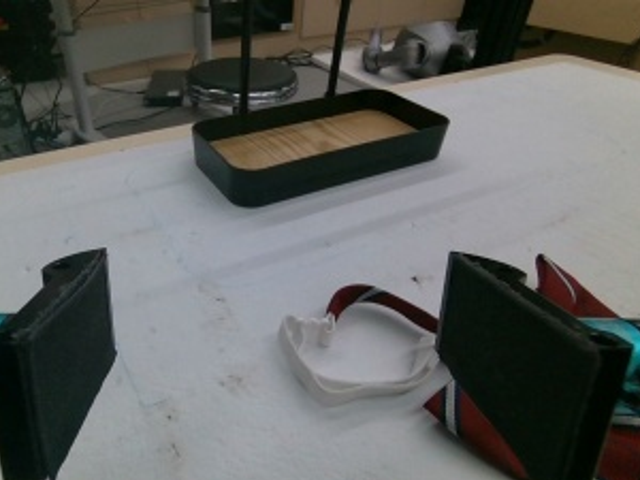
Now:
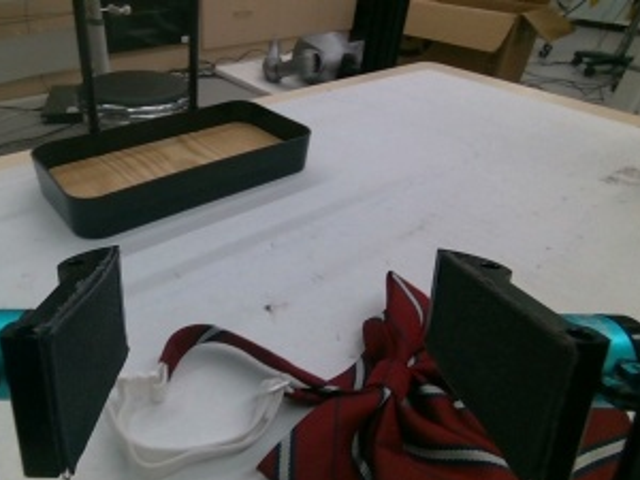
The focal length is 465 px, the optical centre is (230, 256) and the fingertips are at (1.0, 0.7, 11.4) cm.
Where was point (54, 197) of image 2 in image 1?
[213, 168]
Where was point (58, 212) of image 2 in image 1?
[214, 182]
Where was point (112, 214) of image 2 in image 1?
[265, 187]
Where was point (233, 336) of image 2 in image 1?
[393, 297]
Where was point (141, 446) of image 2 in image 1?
[321, 376]
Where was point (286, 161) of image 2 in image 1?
[422, 148]
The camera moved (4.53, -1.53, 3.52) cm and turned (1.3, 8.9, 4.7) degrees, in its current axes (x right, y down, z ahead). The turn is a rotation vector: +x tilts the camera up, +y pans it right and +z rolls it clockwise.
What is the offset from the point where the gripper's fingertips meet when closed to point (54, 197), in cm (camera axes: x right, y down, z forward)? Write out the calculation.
Match in image 1: (213, 168)
Lens distortion: small
Without the rotation = (213, 168) rotated by (-1.3, -8.9, -4.7) degrees = (133, 182)
Disparity in x = 133 − 54 = 79 px
Pixels from centre = 133 − 230 = -97 px
Depth = (focal length × move right − pixels from centre × move ahead) / disparity = (465 × 4.53 − (-97) × 3.52) / 79 = (2106.45 − (-341.44)) / 79 = 2447.89 / 79 = 31.0 cm
Right of the camera = (x − centre x) × depth / focal length = (54 − 230) × 31.0 / 465 = -11.7 cm
Down from the camera = (y − centre y) × depth / focal length = (197 − 256) × 31.0 / 465 = -3.9 cm
Offset = (right, down, depth) − fingertips = (-11.7, -3.9, 31.0) − (1.0, 0.7, 11.4) = (-12.7, -4.6, 19.6) cm
Would closing now pinch that exact spot? no
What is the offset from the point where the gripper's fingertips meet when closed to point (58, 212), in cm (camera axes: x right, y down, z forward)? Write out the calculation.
Match in image 1: (214, 182)
Lens distortion: small
Without the rotation = (214, 182) rotated by (-1.3, -8.9, -4.7) degrees = (135, 196)
Disparity in x = 135 − 58 = 77 px
Pixels from centre = 135 − 230 = -95 px
Depth = (focal length × move right − pixels from centre × move ahead) / disparity = (465 × 4.53 − (-95) × 3.52) / 77 = (2106.45 − (-334.4)) / 77 = 2440.85 / 77 = 31.7 cm
Right of the camera = (x − centre x) × depth / focal length = (58 − 230) × 31.7 / 465 = -11.7 cm
Down from the camera = (y − centre y) × depth / focal length = (212 − 256) × 31.7 / 465 = -3.0 cm
Offset = (right, down, depth) − fingertips = (-11.7, -3.0, 31.7) − (1.0, 0.7, 11.4) = (-12.7, -3.7, 20.3) cm
Would closing now pinch that exact spot? no
